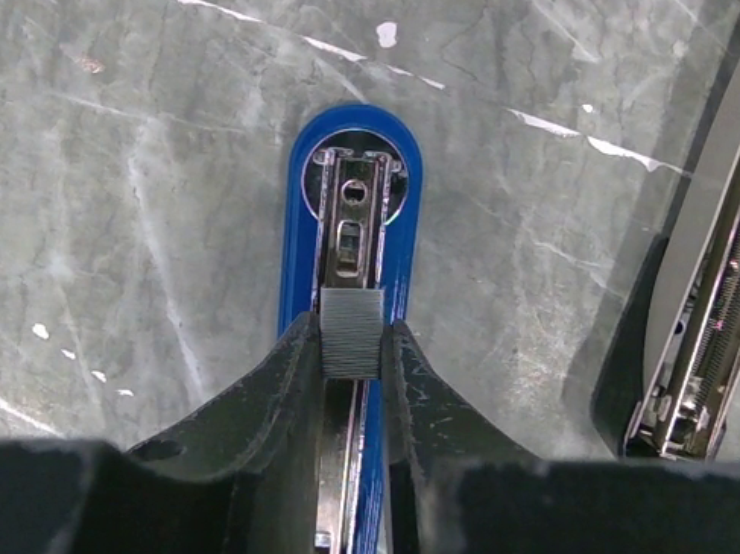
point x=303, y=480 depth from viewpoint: 0.10 metres.
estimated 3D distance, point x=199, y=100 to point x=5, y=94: 0.05 metres.
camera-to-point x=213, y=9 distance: 0.18 metres.
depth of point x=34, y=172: 0.18 metres.
